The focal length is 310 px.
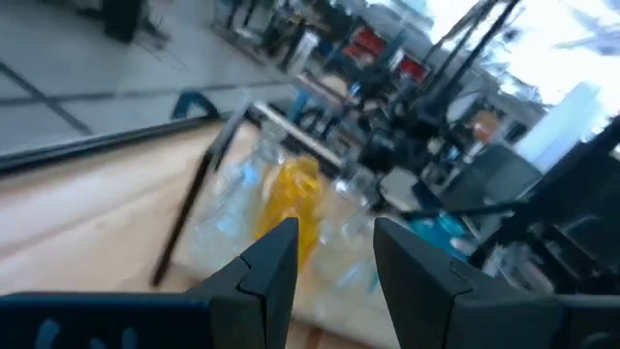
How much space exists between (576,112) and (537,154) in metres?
0.564

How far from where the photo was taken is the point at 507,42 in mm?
3935

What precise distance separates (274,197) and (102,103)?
223.6cm

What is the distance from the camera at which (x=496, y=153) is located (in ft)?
9.235

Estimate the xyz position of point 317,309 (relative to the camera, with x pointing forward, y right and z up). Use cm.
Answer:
(38.3, 0.6, -16.3)

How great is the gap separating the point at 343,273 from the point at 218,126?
467 mm

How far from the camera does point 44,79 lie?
195.2 centimetres

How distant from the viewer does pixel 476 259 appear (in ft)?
2.668

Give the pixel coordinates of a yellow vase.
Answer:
(290, 198)

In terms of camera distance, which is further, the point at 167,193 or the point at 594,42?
the point at 594,42

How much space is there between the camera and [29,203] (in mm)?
346

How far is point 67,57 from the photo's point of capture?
2303 mm

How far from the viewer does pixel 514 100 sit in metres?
3.870

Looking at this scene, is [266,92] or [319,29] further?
[319,29]

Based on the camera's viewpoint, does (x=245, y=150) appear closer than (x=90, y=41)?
Yes

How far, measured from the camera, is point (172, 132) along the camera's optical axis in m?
0.613

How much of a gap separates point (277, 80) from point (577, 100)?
388.5cm

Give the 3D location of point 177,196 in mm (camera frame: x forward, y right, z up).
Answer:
(480, -206, -30)
